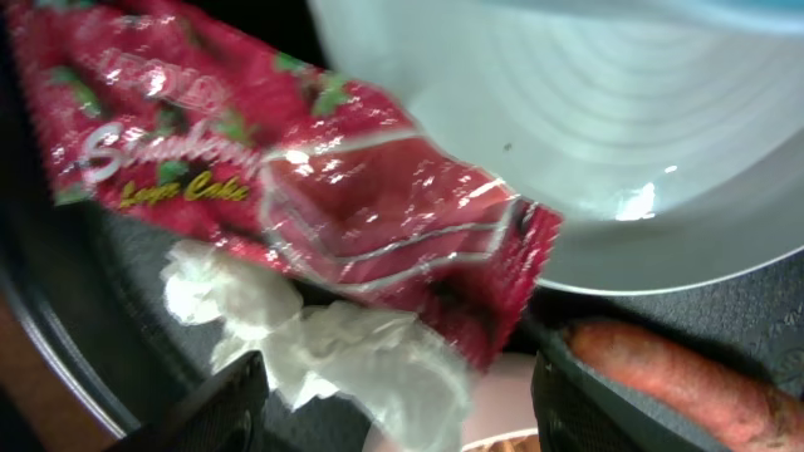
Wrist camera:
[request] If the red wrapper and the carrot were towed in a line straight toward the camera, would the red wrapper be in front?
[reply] yes
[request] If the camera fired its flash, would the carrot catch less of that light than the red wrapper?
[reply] yes
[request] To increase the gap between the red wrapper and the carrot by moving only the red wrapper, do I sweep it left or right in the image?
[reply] left
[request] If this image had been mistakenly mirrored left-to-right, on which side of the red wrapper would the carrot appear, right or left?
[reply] left
